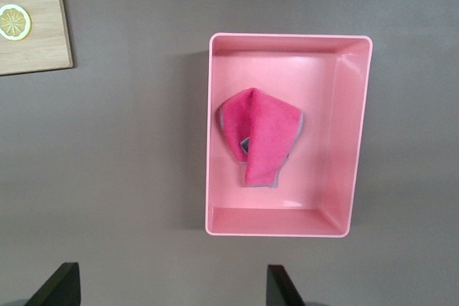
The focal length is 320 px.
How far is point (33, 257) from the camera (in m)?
0.66
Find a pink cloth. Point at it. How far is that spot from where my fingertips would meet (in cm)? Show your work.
Where the fingertips would meet: pixel (176, 271), depth ≈ 16.4 cm
Pink cloth: pixel (260, 125), depth ≈ 55.4 cm
Ahead = object depth − fingertip depth = 55.4 − 16.4 = 39.0 cm
Right of the fingertips ≈ 11.9 cm
Down from the fingertips ≈ -11.3 cm
Total distance = √(ahead² + right² + down²) = √(39.0² + 11.9² + (-11.3)²) = 42.3 cm
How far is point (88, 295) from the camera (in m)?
0.67
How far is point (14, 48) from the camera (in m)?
0.56
